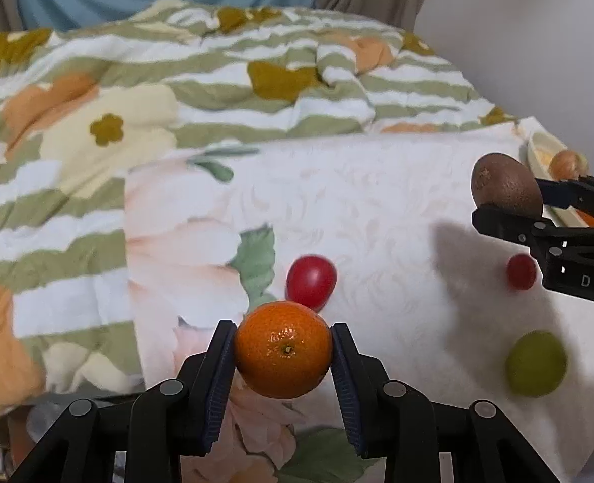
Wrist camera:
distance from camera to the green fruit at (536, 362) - 157 millimetres
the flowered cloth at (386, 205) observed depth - 251 millimetres
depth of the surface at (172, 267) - 192 millimetres
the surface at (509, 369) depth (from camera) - 180 millimetres
